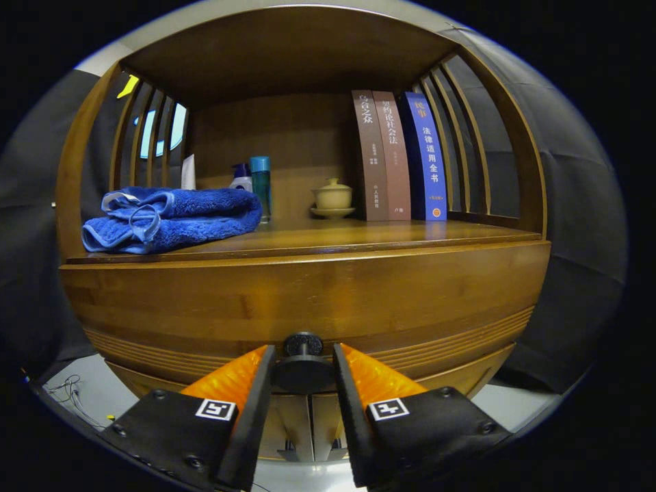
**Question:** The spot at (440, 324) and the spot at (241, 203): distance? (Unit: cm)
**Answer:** Around 24.4 cm

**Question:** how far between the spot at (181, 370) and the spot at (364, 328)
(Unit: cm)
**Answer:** Around 15.6 cm

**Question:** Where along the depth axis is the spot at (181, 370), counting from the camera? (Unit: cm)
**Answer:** Around 12.8 cm

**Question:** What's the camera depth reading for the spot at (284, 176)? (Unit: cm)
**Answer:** Around 45.4 cm

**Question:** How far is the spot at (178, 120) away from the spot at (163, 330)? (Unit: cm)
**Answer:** Around 51.4 cm

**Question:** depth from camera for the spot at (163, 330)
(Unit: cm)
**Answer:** Around 12.5 cm

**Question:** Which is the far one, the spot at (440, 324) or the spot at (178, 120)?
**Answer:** The spot at (178, 120)

